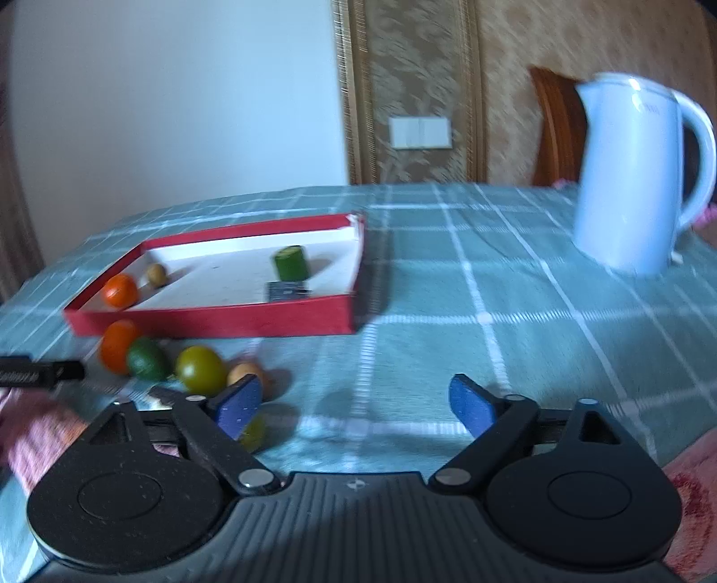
lens-to-loose fruits at (200, 370) distance: 188 mm
Distance (the loose fruits at (200, 370), pixel (244, 141)): 868 mm
distance camera to pixel (468, 44): 721 mm
